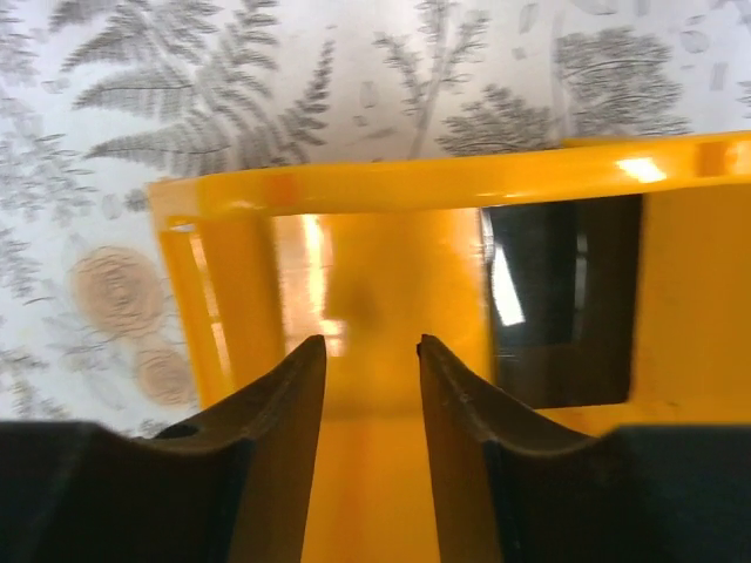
how far ahead of the gripper tips is the yellow plastic bin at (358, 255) along its axis
a) 1.3cm
b) 4.5cm
c) 2.4cm
=> b)
which way to nudge the arm for the fern-printed table cover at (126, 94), left or right
a) right
b) left
=> b)
What's the approach-axis offset to the fern-printed table cover from the fingertips?
a) 4.7cm
b) 8.0cm
c) 13.6cm
=> b)
How far should the hand move laterally to line up with the yellow plastic bin?
=> Left: 0.6cm
